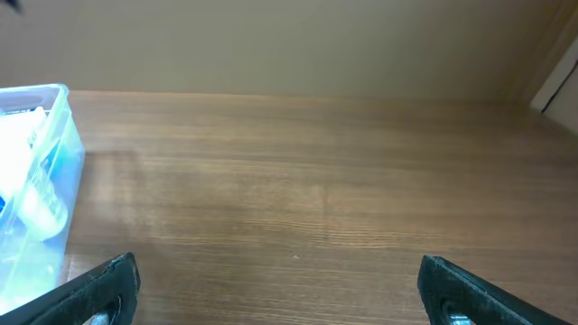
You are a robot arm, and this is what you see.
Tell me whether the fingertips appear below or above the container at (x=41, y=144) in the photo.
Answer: below
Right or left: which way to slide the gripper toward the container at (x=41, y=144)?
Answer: left
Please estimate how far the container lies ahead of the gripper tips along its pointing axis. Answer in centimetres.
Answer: 17.4 centimetres
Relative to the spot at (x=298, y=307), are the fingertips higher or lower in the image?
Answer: higher
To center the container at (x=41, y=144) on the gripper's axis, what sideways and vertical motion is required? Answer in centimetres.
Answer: 22.5 centimetres left / 2.5 centimetres down
